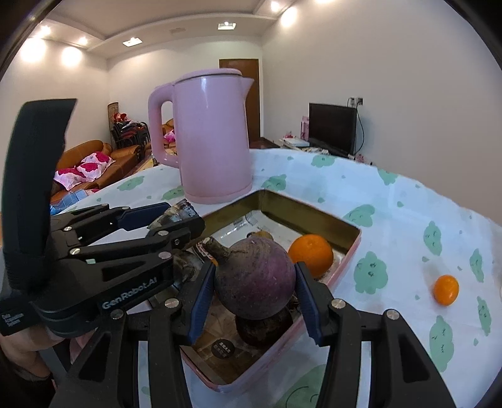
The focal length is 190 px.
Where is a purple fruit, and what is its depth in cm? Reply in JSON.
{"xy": [255, 278], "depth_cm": 9.1}
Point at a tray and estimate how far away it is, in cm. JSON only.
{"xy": [227, 364], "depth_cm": 11.4}
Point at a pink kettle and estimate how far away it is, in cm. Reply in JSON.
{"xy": [213, 159], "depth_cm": 29.7}
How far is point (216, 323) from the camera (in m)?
0.149
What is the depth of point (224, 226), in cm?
24.4
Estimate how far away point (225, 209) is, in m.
0.231
